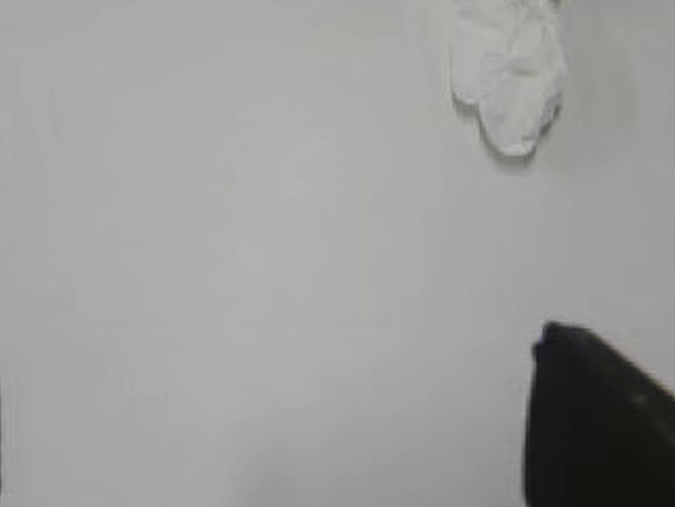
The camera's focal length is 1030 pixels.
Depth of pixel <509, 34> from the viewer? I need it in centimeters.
I'd say 35.9 cm.
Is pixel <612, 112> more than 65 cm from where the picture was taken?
no
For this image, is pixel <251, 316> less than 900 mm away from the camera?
yes
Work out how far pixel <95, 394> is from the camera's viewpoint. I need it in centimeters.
Depth: 35.1 cm.
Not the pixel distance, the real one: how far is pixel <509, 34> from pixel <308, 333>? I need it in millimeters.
Estimated: 124 mm.
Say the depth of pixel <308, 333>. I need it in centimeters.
I'd estimate 35.4 cm.
